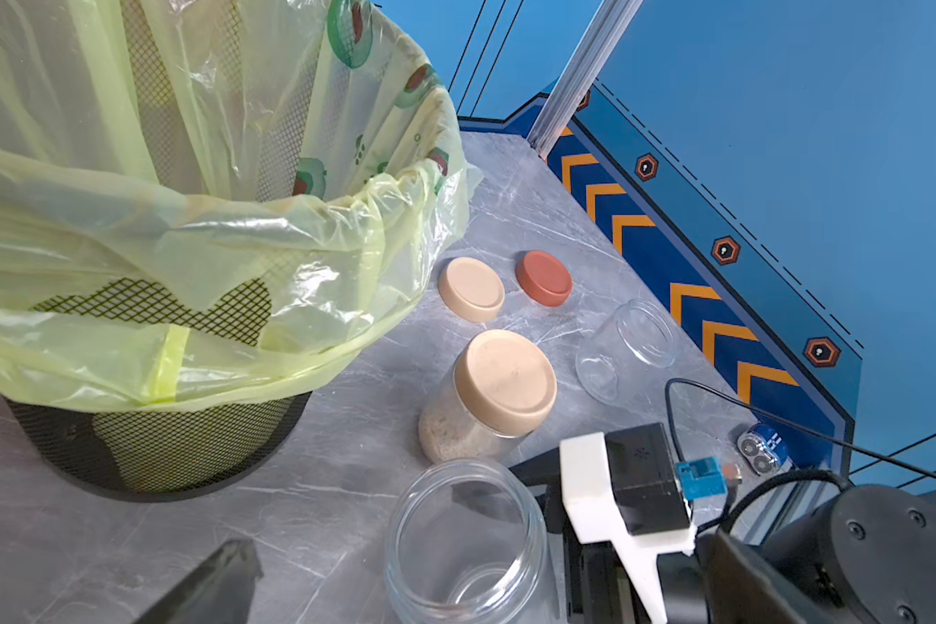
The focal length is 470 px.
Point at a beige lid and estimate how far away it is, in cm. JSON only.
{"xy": [506, 382], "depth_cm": 35.9}
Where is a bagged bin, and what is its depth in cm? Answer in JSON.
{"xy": [186, 168], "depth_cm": 31.0}
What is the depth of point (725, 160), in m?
0.76
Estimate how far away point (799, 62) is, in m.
0.66
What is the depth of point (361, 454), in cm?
39.3
